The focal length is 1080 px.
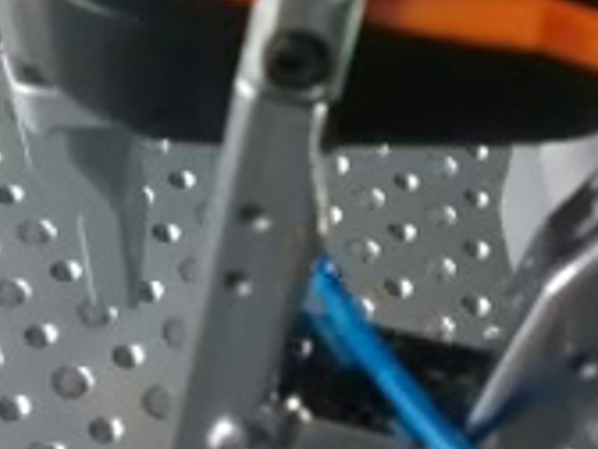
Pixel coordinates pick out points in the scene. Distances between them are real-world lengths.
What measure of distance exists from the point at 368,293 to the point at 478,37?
0.20 meters

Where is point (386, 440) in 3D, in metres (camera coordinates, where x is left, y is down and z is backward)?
(-0.007, 0.018, -0.090)

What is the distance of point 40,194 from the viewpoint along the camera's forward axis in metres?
0.27

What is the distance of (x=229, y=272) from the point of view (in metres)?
0.08

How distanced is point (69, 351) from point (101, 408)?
16mm

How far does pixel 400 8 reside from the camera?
6.5cm

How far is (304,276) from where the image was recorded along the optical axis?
0.257 feet

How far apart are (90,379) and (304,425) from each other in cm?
15.1

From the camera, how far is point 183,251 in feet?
0.87

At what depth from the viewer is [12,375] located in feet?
0.75

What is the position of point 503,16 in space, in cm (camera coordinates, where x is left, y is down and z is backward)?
(-1.2, -1.2, -6.5)

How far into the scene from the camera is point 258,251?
0.08m

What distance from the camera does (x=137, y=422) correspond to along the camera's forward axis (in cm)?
22.8

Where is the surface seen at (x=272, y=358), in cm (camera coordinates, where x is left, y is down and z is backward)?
(0.2, 1.0, -8.4)

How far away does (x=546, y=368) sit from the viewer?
0.08 m
